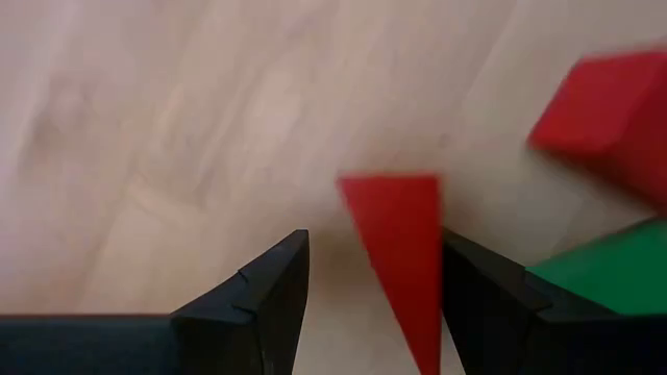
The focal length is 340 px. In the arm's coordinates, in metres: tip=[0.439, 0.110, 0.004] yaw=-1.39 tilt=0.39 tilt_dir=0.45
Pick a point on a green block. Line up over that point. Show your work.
Green block: at (612, 271)
Where the gripper would land: (367, 249)
Gap right in the image ≈ 0.068 m
Gap up in the image ≈ -0.003 m
Image right, in the arm's axes = (cos(yaw), sin(yaw)) = (cos(-1.39), sin(-1.39)) = (0.180, -0.984)
Image up, in the arm's axes = (-sin(yaw), cos(yaw)) = (0.984, 0.180)
Move = gap right × image right + gap up × image up = 0.068 × (0.180, -0.984) + (-0.003) × (0.984, 0.180) = (0.009, -0.067) m
Target = tip + move = (0.439, 0.110) + (0.009, -0.067) = (0.448, 0.043) m
Distance to move = √(0.009² + (-0.067)²) = 0.068 m
Lined up before the move (within 0.02 m)? 0.068 ≥ 0.02, so no
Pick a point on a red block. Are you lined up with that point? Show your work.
Red block: at (392, 202)
Where the gripper would land: (367, 249)
Gap right in the image ≈ 0.008 m
Gap up in the image ≈ 0.016 m
Image right, in the arm's axes = (cos(yaw), sin(yaw)) = (cos(-1.39), sin(-1.39)) = (0.180, -0.984)
Image up, in the arm's axes = (-sin(yaw), cos(yaw)) = (0.984, 0.180)
Move = gap right × image right + gap up × image up = 0.008 × (0.180, -0.984) + 0.016 × (0.984, 0.180) = (0.017, -0.005) m
Target = tip + move = (0.439, 0.110) + (0.017, -0.005) = (0.456, 0.105) m
Distance to move = √(0.017² + (-0.005)²) = 0.018 m
Lined up (within 0.02 m)? 0.018 < 0.02, so yes
